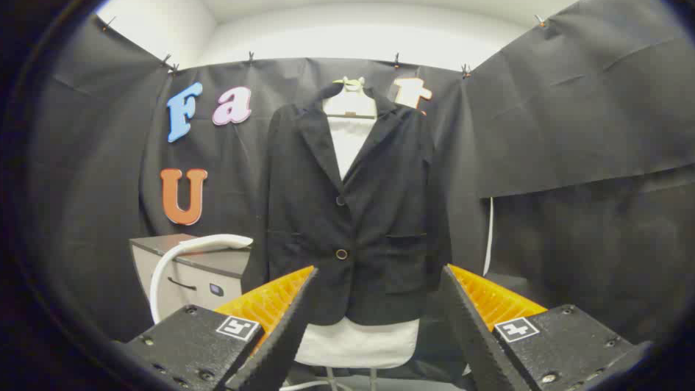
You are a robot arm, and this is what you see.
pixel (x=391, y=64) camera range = 106 cm
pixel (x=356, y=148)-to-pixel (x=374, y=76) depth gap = 50 cm
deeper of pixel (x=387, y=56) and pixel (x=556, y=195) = Pixel (x=387, y=56)
